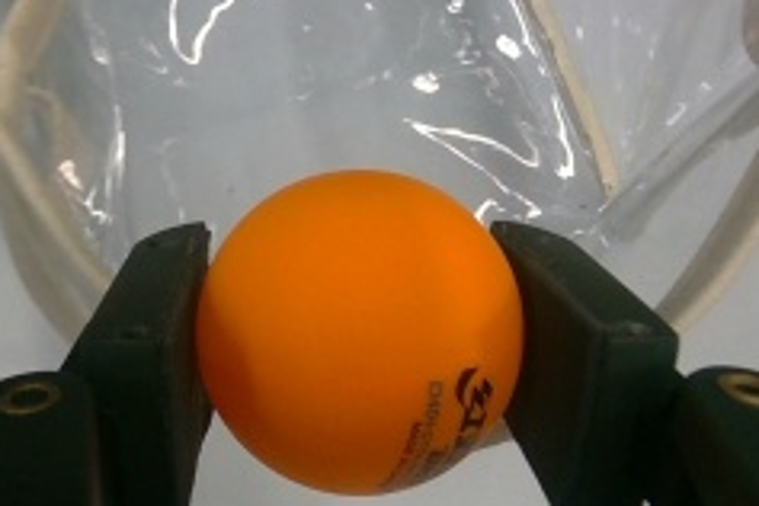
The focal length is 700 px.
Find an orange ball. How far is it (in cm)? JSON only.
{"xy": [360, 309], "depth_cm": 8.3}
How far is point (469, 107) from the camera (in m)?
0.330
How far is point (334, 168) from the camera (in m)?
0.331
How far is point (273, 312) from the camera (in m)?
0.086
